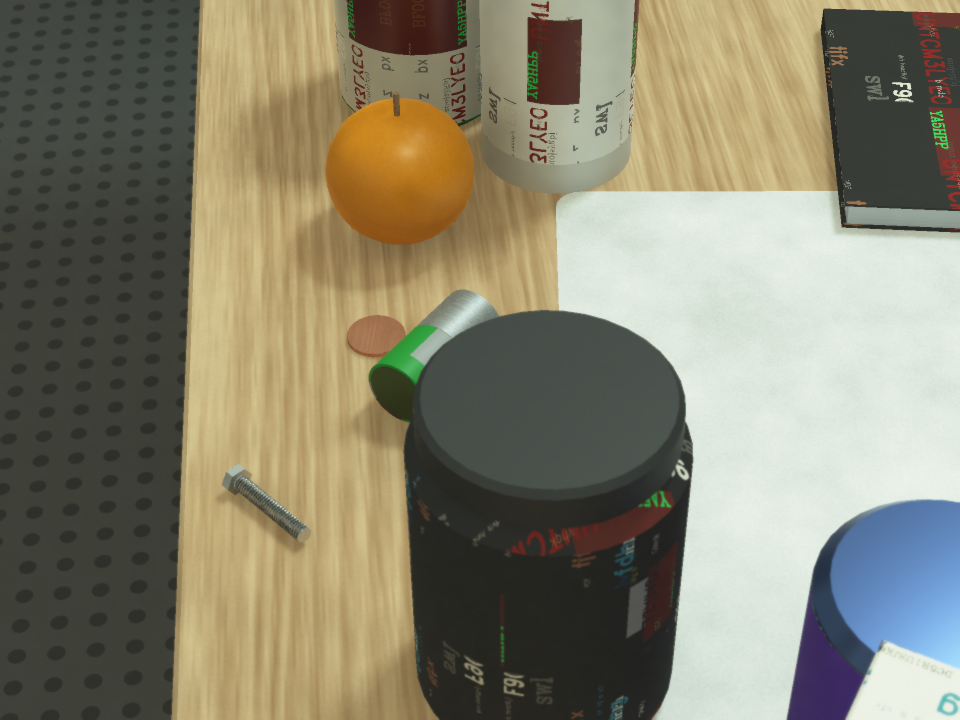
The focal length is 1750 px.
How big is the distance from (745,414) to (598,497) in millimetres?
201

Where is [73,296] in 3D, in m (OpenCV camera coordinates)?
(-0.498, -0.078, 2.148)

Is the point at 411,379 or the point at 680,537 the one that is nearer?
the point at 680,537

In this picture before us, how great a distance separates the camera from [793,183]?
2.435 ft

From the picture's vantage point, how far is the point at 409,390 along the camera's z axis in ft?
2.051

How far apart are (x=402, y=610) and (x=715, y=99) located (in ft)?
1.054

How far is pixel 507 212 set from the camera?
730mm

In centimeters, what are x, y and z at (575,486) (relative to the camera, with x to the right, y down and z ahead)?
(2.4, 3.2, 44.9)

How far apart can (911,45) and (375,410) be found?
32.4 centimetres

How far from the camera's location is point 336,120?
0.781 meters

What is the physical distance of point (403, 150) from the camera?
677mm

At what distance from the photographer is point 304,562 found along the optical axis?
590 mm

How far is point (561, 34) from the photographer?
686mm

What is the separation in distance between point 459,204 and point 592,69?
0.076m

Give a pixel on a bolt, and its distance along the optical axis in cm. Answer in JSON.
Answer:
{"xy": [264, 502], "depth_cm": 60.1}

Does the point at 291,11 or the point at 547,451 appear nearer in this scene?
the point at 547,451

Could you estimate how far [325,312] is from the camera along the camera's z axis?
68.4 centimetres

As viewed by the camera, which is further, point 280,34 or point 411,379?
point 280,34
